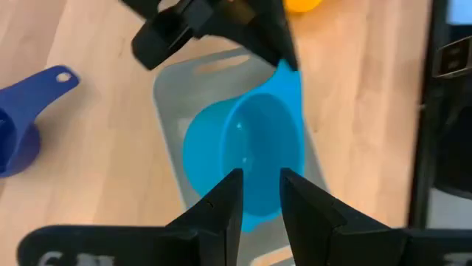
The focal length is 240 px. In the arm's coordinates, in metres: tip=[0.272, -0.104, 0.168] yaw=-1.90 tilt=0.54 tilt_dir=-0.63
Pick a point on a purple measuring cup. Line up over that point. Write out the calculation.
Purple measuring cup: at (26, 97)
Going straight down, the gripper lands at: (220, 175)
Error right in the picture: about -0.194 m
Error up in the picture: about 0.076 m
Picture right, in the arm's axes = (cos(yaw), sin(yaw)) = (cos(-1.90), sin(-1.90)) = (-0.323, -0.946)
Picture up, in the arm's axes = (-sin(yaw), cos(yaw)) = (0.946, -0.323)
Move = error right * picture right + error up * picture up = -0.194 * (-0.323, -0.946) + 0.076 * (0.946, -0.323) = (0.135, 0.159) m
New position = tip + move = (0.272, -0.104) + (0.135, 0.159) = (0.407, 0.055) m
Distance to move = sqrt(0.135^2 + 0.159^2) = 0.209 m
Lined up to begin with (within 0.02 m)? 0.209 >= 0.02, so no
